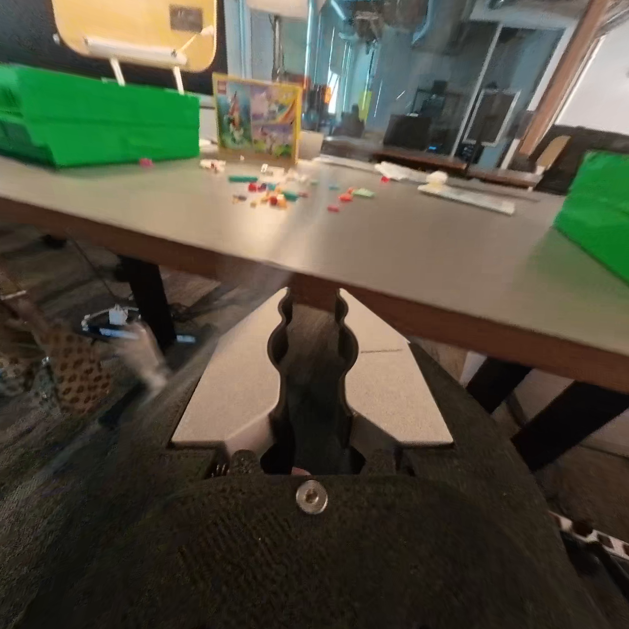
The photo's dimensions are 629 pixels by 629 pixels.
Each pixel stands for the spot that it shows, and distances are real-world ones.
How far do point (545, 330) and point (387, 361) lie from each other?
0.166m

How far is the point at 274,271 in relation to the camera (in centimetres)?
21.7

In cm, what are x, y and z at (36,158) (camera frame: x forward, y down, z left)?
(37.9, -22.4, 39.9)

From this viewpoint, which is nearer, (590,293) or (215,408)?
(215,408)

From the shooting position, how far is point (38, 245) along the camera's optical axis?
1.722 meters

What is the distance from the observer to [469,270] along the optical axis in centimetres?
25.0

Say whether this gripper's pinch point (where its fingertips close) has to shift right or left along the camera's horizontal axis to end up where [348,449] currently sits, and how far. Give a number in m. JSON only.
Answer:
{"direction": "right", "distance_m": 0.116}

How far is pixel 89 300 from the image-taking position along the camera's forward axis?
53.19 inches

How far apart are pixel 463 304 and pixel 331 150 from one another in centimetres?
238.9

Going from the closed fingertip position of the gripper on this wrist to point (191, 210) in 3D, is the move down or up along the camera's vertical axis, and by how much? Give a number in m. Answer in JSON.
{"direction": "up", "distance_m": 0.102}

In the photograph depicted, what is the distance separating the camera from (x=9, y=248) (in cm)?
165.1

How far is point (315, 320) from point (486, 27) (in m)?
6.139

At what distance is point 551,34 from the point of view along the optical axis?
4213 mm

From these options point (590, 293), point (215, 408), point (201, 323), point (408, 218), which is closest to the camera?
point (215, 408)

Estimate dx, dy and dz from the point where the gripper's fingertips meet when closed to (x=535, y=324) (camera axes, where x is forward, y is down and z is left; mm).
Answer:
(35, 20, -158)

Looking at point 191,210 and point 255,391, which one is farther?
point 191,210

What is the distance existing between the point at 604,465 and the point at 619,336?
127.1 centimetres

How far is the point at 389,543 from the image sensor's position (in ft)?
0.146

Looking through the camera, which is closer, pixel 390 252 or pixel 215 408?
pixel 215 408

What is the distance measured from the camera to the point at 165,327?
0.955 meters

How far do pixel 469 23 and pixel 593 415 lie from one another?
6.471m

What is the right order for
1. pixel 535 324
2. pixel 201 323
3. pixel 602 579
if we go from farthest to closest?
1. pixel 201 323
2. pixel 602 579
3. pixel 535 324

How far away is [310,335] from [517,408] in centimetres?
96.0

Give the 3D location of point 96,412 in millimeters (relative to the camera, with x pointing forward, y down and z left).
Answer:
(901, 334, 743)

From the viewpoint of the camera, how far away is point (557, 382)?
119.4 cm

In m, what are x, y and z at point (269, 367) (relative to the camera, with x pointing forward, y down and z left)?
(0.085, 0.017, 0.015)

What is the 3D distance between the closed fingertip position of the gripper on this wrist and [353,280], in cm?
6.4
